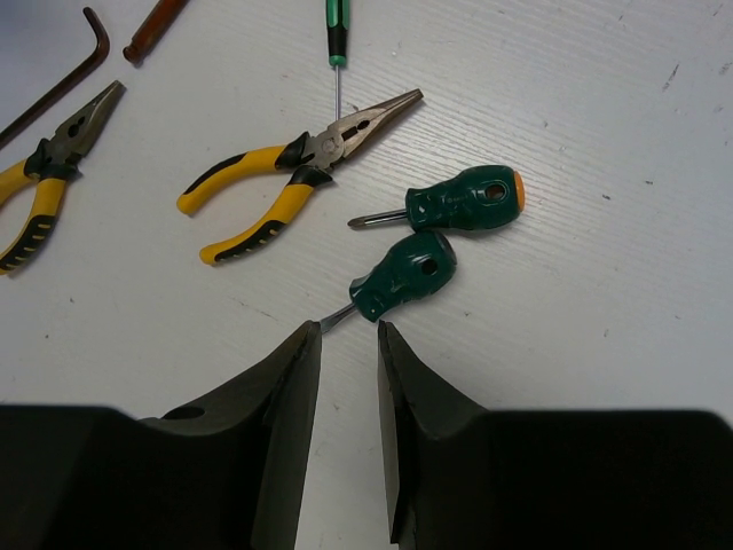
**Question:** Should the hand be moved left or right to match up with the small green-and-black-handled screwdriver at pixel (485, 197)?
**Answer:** Right.

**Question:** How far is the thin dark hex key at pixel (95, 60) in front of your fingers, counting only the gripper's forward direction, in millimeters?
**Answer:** 227 mm.

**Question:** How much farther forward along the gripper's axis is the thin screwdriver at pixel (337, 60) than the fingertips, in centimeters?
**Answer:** 18.5 cm.

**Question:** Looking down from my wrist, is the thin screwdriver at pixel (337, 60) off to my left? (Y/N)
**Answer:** Y.

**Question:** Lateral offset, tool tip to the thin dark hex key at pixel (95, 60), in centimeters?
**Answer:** Left by 18.1 cm.

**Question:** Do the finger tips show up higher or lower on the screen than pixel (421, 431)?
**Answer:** Higher.

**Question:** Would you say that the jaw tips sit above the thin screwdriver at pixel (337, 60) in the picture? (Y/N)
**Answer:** N.

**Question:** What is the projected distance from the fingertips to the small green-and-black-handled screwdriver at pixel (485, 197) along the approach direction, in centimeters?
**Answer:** 9.4 cm.

